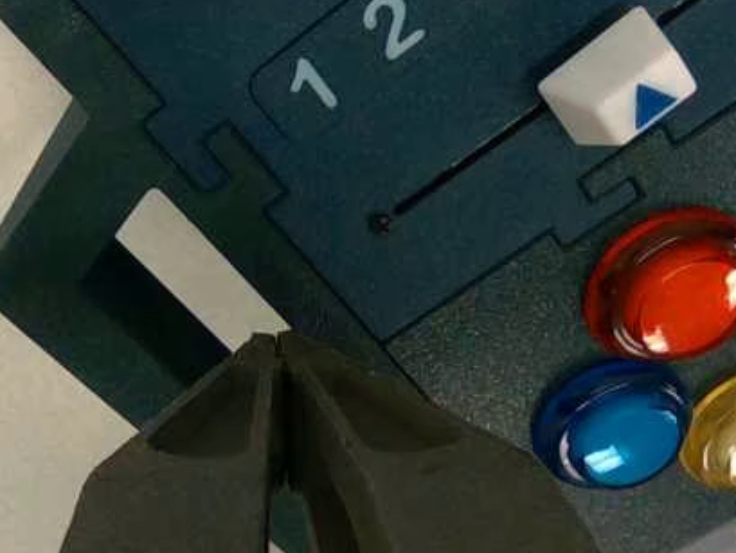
- Please verify whether the lens is less than 300 millimetres from the buttons seen at x=672, y=281.
- yes
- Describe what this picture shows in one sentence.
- A dark gripper is positioned over a dark blue-green board with printed numbers, shiny red, blue and yellow domed buttons, and several white pieces.
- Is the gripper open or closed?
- Closed, with the tips together
- Taking depth into account, what's the distance between the buttons seen at x=672, y=281 and the surface at x=603, y=191? Roughly is fine. Spell it out.
- twenty-one millimetres
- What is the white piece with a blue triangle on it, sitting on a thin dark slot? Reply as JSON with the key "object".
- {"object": "slider knob"}
